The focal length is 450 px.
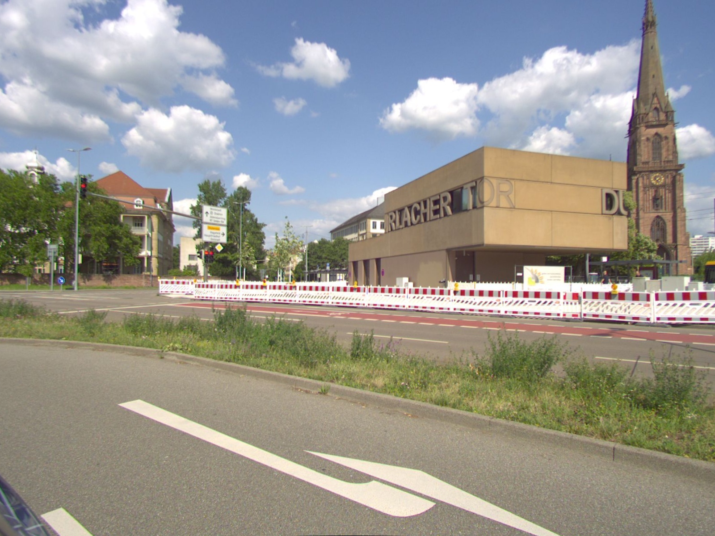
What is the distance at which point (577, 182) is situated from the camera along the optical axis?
23.4 metres

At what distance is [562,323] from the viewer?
15.4 metres

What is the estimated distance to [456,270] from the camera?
25104mm

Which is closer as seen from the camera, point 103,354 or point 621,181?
point 103,354

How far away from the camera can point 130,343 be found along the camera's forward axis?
8636mm

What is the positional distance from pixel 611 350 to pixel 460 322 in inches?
228

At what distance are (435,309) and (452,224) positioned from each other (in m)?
6.83

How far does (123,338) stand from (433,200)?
20235 millimetres

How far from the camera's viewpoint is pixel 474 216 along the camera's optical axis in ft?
73.1

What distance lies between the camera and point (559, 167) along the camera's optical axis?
23.0 metres

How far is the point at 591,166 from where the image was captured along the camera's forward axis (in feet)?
77.7

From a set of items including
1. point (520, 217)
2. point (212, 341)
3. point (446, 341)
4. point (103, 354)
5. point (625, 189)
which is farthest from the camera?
point (625, 189)

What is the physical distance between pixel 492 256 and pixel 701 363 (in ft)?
59.8

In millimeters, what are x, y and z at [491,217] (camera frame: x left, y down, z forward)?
(-6515, -2386, 21662)

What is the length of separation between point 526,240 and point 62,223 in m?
73.5

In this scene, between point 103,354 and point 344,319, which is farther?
point 344,319

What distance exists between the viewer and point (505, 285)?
23.2 meters

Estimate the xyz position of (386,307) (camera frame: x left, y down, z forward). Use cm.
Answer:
(-133, 180, 2056)

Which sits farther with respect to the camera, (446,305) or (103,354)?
(446,305)

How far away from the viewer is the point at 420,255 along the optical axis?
91.4 feet

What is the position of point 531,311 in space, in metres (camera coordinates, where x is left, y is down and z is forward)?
(-7.70, 1.87, 19.82)

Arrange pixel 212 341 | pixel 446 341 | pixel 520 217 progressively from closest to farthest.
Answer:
pixel 212 341
pixel 446 341
pixel 520 217

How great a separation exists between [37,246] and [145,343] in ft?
255
